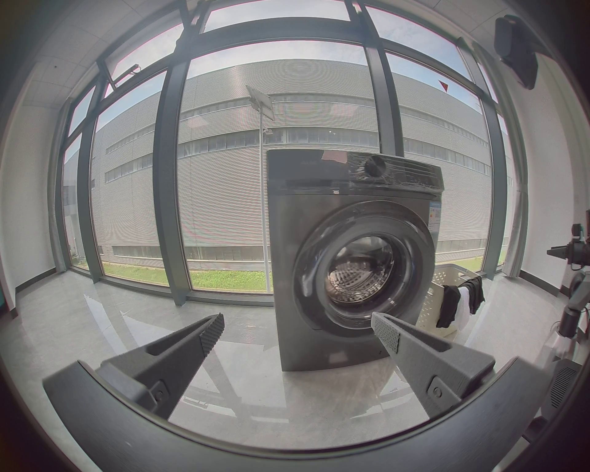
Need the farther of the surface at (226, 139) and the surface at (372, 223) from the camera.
The surface at (226, 139)
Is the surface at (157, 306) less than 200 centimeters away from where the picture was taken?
Yes
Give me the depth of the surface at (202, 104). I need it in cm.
Around 83.7 centimeters
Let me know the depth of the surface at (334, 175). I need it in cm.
Around 39.0 centimeters
